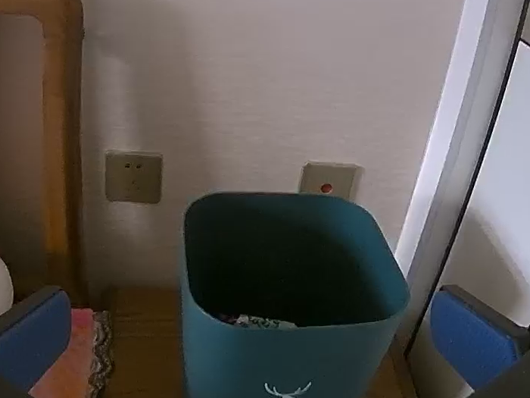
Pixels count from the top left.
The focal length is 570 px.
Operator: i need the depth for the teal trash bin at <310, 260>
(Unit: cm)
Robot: 70.0 cm
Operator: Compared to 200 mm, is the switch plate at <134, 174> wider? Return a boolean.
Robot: false
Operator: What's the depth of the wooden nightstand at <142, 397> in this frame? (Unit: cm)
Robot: 70.3 cm
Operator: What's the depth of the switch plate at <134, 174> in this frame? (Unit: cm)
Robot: 80.6 cm
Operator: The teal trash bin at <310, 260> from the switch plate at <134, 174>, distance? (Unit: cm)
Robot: 28.6 cm
